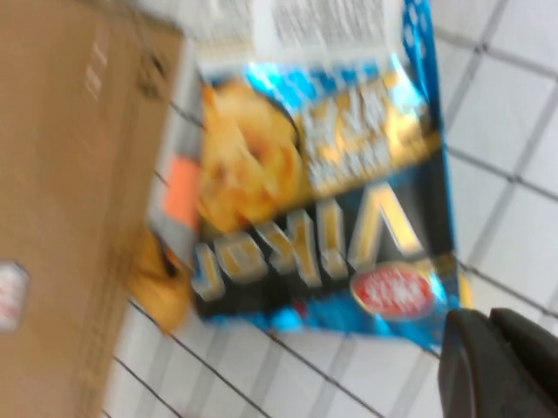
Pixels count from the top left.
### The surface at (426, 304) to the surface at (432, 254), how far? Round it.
1 inch

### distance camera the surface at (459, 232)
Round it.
11 inches

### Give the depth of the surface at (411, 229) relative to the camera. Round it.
9 inches

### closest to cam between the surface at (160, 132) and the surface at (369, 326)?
The surface at (369, 326)

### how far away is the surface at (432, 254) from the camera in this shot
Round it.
9 inches

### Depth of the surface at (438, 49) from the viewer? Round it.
11 inches

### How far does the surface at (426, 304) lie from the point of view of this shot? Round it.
9 inches

